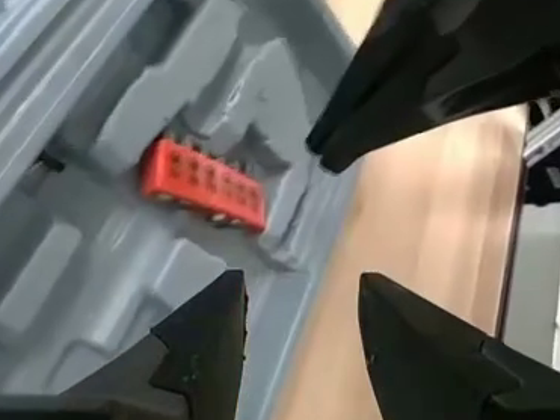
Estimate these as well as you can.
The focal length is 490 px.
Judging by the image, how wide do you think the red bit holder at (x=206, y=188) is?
2.1 cm.

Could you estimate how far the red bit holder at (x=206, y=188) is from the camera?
16.7 cm.

